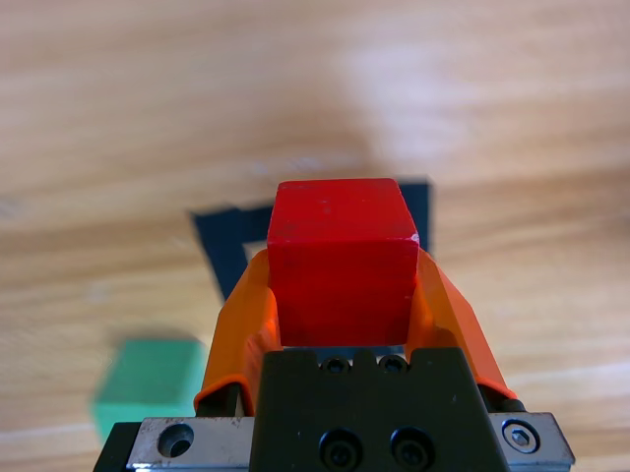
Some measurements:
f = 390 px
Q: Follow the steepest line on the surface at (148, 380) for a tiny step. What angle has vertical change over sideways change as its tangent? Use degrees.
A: Around 90°
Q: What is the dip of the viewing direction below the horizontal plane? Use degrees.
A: Around 60°
